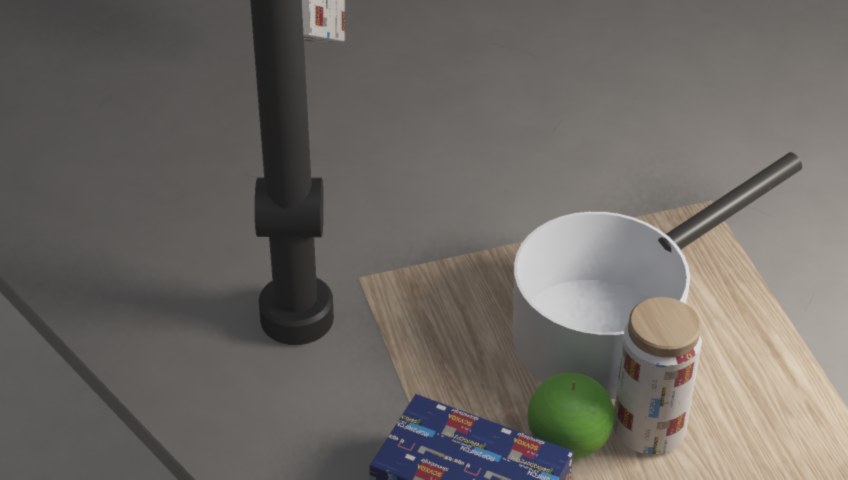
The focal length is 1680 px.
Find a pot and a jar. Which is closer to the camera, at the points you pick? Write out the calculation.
Pot: at (607, 279), depth ≈ 174.5 cm
Jar: at (657, 375), depth ≈ 150.3 cm
Comparison: 150.3 < 174.5
Closer: jar
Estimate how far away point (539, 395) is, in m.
1.554
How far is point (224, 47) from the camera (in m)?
2.042
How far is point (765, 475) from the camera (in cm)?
156.8
